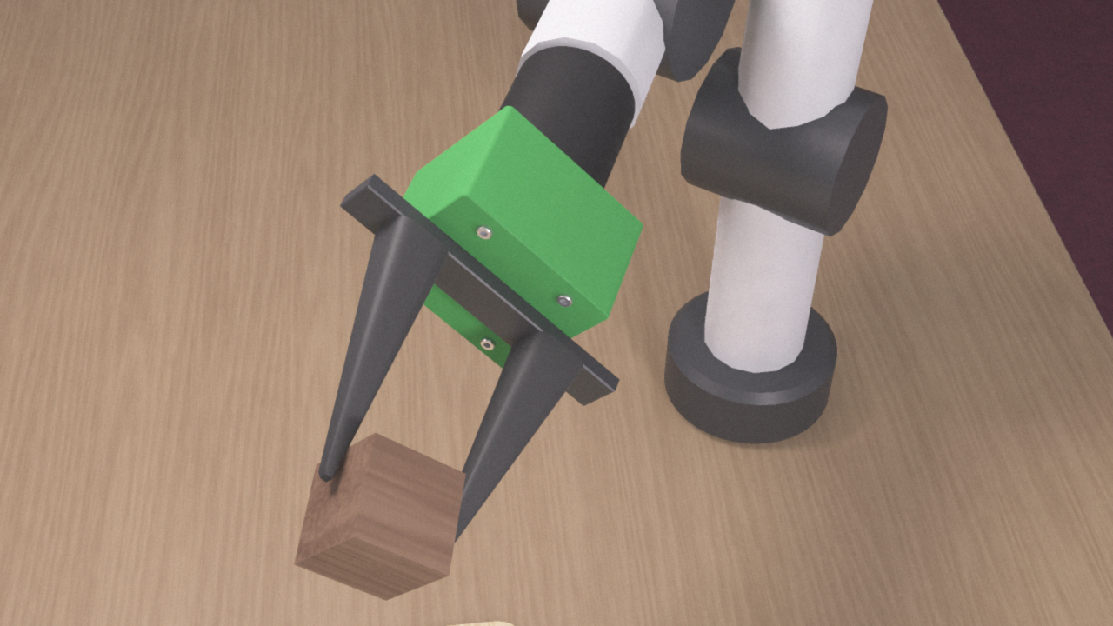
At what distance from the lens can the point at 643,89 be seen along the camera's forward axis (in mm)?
534

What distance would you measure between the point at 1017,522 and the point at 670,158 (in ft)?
0.982

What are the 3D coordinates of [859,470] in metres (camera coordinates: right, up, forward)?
(0.142, -0.074, 0.703)

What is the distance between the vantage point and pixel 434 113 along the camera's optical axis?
35.29 inches

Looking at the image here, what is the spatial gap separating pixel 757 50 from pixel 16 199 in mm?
450

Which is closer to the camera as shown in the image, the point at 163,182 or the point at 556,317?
the point at 556,317

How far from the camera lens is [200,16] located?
0.967m

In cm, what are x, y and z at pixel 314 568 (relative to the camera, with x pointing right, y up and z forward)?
(-6.7, -7.0, 41.2)

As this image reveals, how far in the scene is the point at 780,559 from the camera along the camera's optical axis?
2.182 ft

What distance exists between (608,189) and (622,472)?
20.8 centimetres

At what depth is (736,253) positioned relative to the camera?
2.154 ft

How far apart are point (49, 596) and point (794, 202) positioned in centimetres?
35.7

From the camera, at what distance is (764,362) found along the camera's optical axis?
0.695m

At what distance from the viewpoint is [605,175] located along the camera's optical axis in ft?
1.661

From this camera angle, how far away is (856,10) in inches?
22.62

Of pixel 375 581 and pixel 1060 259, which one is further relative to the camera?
pixel 1060 259

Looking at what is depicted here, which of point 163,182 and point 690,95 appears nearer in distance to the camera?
point 163,182

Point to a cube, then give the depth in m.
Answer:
(382, 519), 0.398 m
